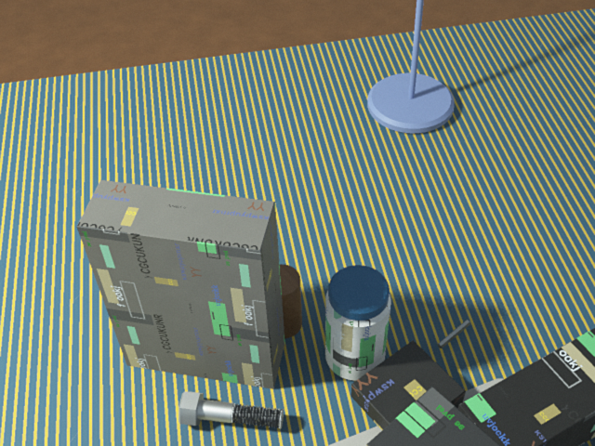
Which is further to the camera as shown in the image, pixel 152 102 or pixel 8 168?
pixel 152 102

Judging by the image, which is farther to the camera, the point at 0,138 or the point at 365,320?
the point at 0,138

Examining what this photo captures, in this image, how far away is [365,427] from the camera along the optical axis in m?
0.767

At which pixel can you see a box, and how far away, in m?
(403, 385), 0.766 m

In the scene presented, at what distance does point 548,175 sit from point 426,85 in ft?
0.723

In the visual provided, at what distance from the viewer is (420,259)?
2.978 ft

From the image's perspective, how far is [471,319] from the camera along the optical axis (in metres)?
0.850

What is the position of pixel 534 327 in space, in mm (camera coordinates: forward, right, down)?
(840, 259, 114)

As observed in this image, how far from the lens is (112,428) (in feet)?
2.536

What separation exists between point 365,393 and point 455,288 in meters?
0.188

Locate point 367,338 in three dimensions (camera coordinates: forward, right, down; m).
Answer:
(0.739, 0.068, 0.111)

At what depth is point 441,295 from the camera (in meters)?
0.872

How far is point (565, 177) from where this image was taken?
99.2 centimetres

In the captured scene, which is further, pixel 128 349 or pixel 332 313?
pixel 128 349

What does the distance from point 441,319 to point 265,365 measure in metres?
0.212

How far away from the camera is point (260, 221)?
0.651m

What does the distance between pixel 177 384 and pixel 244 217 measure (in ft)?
0.798

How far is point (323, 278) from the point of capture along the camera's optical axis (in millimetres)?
893

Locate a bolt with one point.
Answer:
[225,412]
